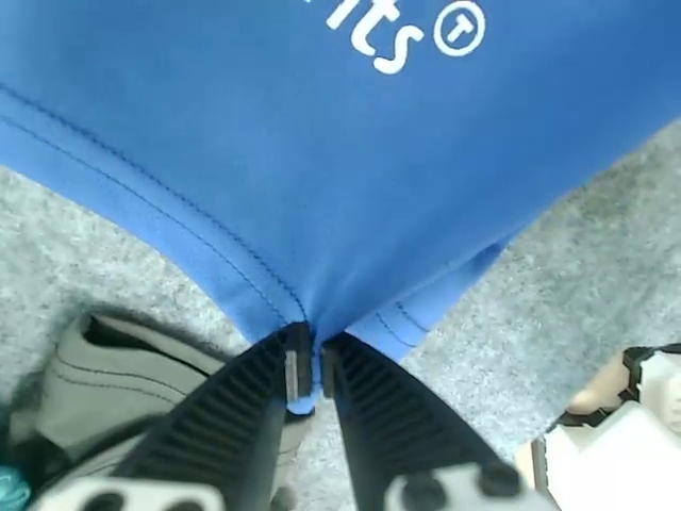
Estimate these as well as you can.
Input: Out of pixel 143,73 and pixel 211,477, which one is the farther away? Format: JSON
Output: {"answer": "pixel 143,73"}
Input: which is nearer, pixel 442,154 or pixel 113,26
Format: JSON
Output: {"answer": "pixel 113,26"}
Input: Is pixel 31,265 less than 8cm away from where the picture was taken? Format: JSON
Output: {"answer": false}
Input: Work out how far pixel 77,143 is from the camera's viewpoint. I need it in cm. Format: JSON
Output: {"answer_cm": 12.2}
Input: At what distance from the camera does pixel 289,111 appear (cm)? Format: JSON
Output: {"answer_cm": 12.5}
